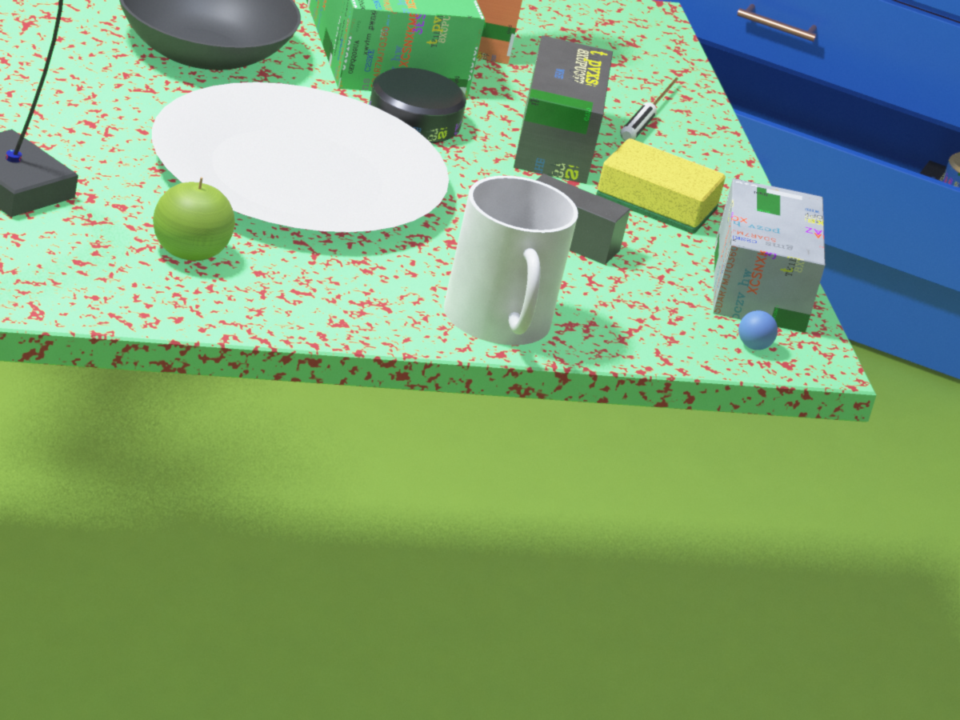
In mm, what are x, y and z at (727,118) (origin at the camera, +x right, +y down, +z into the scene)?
(232, -227, 3167)

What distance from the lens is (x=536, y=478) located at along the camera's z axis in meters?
4.057

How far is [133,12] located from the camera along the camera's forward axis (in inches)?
120.37

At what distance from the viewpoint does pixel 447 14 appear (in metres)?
3.044

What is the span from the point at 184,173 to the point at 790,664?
1.268 metres

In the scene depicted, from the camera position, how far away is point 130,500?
384.9 centimetres

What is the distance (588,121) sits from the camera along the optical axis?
116.72 inches

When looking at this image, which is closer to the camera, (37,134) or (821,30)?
(37,134)

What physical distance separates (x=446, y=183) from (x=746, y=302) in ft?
0.922

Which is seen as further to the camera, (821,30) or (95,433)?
(821,30)

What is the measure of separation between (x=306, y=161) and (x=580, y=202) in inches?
9.58

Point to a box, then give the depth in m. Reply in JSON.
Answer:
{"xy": [564, 110], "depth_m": 2.961}

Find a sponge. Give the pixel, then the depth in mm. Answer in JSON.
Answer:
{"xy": [661, 186], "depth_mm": 2948}

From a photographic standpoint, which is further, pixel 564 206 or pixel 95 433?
pixel 95 433

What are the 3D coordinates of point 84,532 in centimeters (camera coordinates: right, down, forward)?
(-44.2, 19.3, 377.8)

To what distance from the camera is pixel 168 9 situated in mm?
3099

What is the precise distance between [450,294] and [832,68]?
1.788 metres

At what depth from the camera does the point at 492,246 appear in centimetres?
268.9

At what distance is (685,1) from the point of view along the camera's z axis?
446.6 cm
